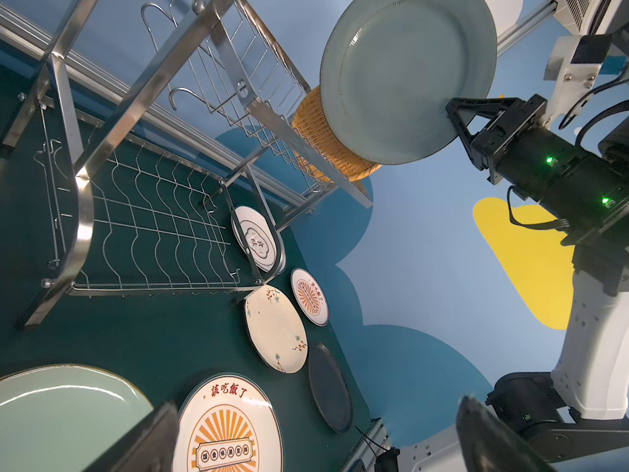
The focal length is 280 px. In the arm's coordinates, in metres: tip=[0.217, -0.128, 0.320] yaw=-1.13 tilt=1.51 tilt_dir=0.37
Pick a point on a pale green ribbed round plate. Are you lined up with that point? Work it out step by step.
Pale green ribbed round plate: at (406, 69)
Going straight down, the gripper lands: below the picture
Offset right in the picture ≈ 0.006 m
Offset up in the picture ≈ 0.359 m
Picture right, in the arm's axes = (cos(yaw), sin(yaw)) = (cos(-1.13), sin(-1.13)) = (0.427, -0.904)
Picture up, in the arm's axes = (-sin(yaw), cos(yaw)) = (0.904, 0.427)
Move = offset right * picture right + offset up * picture up = 0.006 * (0.427, -0.904) + 0.359 * (0.904, 0.427) = (0.327, 0.148) m
Goal = tip + move = (0.217, -0.128) + (0.327, 0.148) = (0.544, 0.020) m
Distance to move = sqrt(0.327^2 + 0.148^2) = 0.359 m
Lined up (within 0.02 m)? 0.359 >= 0.02, so no
